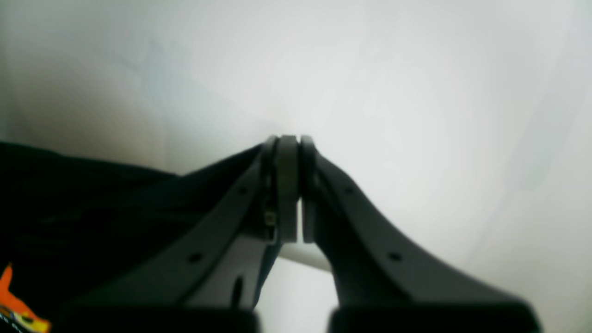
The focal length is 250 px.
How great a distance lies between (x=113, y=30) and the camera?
424 mm

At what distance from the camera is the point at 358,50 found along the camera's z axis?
41.9 centimetres

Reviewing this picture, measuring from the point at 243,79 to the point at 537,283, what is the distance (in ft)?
2.824

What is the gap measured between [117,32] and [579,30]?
2.469 feet

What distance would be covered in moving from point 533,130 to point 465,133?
0.396 feet

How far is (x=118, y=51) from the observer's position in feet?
1.438

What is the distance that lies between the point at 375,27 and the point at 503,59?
0.722 ft

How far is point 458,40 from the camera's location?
1.330 feet

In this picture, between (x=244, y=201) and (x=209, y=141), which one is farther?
(x=209, y=141)

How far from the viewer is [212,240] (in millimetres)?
63

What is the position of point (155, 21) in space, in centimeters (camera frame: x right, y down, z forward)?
(-23.2, -24.0, 41.5)

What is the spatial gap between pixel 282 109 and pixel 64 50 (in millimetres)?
401

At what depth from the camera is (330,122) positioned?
475 millimetres

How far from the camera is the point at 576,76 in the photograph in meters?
0.416

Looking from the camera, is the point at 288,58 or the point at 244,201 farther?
the point at 288,58

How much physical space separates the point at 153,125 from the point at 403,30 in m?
0.482

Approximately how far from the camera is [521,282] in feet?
2.095

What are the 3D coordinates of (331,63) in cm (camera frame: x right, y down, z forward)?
(6.0, -17.6, 43.0)

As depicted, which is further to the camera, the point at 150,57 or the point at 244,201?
the point at 150,57

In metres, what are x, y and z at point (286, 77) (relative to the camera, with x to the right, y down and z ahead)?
(-0.018, -0.157, 0.443)

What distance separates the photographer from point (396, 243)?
6.1 centimetres
